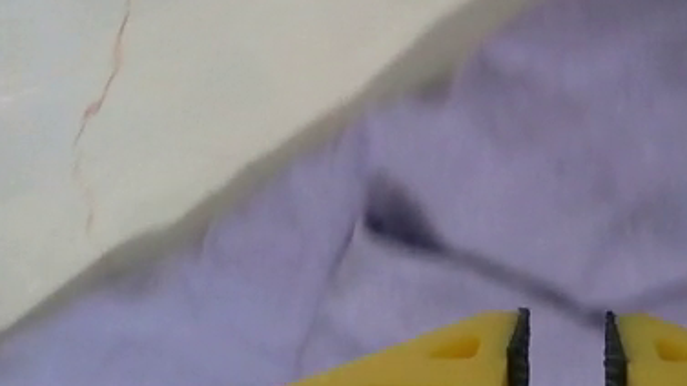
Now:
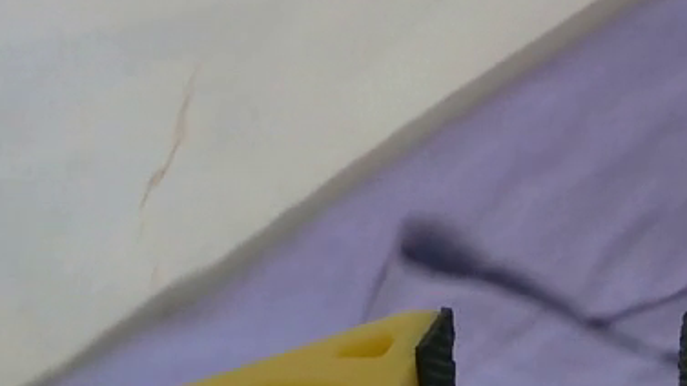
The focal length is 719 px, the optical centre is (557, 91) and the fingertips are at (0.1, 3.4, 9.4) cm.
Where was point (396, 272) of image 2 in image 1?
[360, 250]
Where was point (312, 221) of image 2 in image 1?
[264, 186]
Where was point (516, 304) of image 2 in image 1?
[497, 293]
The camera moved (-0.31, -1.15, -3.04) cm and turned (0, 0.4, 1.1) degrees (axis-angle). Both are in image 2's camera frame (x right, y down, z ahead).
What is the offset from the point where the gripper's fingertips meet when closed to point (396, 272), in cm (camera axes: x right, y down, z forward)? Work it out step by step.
In image 1: (360, 250)
Lens distortion: small
Corrected for the turn = (360, 250) rotated by (0, -0.4, -1.1) degrees = (358, 254)
Shift in x = 358 - 396 = -38 px
Pixels from centre = 358 - 557 = -199 px
Depth = (focal length * move right - pixels from centre * move ahead) / shift = (719 * (-0.31) - (-199) * (-3.04)) / (-38) = (-222.89 - 604.96) / (-38) = -827.85 / (-38) = 21.8 cm
Right of the camera = (x - centre x) * depth / focal length = (396 - 557) * 21.8 / 719 = -4.9 cm
Down from the camera = (y - centre y) * depth / focal length = (272 - 91) * 21.8 / 719 = 5.5 cm
Offset = (right, down, depth) - fingertips = (-4.9, 5.5, 21.8) - (0.1, 3.4, 9.4) = (-5.0, 2.1, 12.4) cm
Is that point where the fingertips would close? no
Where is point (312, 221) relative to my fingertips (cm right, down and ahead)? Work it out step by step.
In image 1: (264, 186)
Lens distortion: small
Corrected for the turn = (264, 186) rotated by (0, -0.4, -1.1) degrees = (260, 192)
Shift in x = 260 - 312 = -52 px
Pixels from centre = 260 - 557 = -297 px
Depth = (focal length * move right - pixels from centre * move ahead) / shift = (719 * (-0.31) - (-297) * (-3.04)) / (-52) = (-222.89 - 902.88) / (-52) = -1125.77 / (-52) = 21.6 cm
Right of the camera = (x - centre x) * depth / focal length = (312 - 557) * 21.6 / 719 = -7.4 cm
Down from the camera = (y - centre y) * depth / focal length = (221 - 91) * 21.6 / 719 = 3.9 cm
Offset = (right, down, depth) - fingertips = (-7.4, 3.9, 21.6) - (0.1, 3.4, 9.4) = (-7.5, 0.5, 12.2) cm
Is that point where the fingertips would close? no
